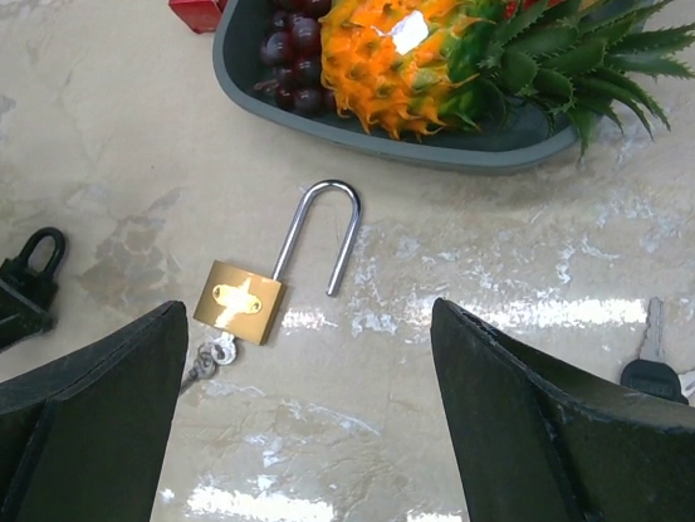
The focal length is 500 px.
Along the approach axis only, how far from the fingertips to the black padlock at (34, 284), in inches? Around 6.0 in to go.
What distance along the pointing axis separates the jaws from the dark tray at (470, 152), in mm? I'd say 129 mm.
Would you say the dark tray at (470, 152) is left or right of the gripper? The answer is right.
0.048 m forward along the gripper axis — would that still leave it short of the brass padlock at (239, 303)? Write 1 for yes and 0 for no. 1
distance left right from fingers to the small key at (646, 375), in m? Something like 0.180 m to the right.
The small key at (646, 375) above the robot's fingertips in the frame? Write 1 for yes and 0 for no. 0.
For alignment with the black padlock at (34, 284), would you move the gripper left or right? I'd say left.
